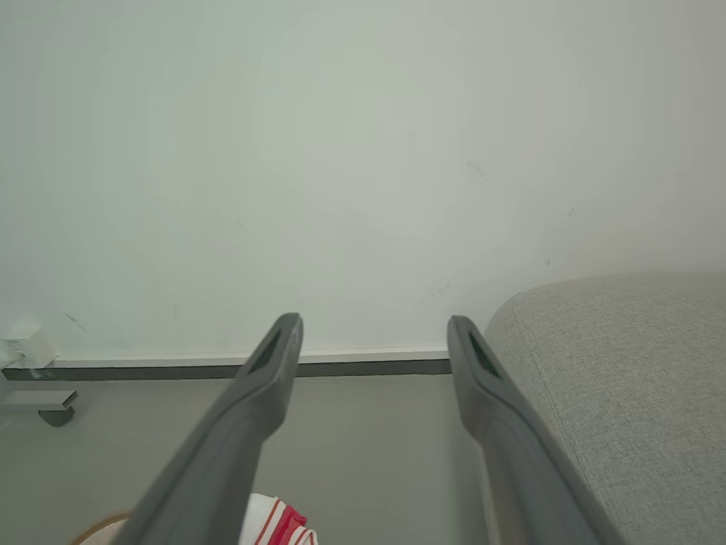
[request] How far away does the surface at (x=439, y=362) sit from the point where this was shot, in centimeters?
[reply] Roughly 77.9 cm.
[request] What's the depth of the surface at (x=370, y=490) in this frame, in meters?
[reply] 0.575 m.
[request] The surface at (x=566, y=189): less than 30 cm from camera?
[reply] no
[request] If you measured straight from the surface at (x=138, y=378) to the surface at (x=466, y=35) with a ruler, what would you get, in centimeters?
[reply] My estimate is 99.1 cm.
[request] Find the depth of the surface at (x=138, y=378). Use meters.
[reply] I'd estimate 0.899 m.
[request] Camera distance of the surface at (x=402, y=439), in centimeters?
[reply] Around 65.6 cm.
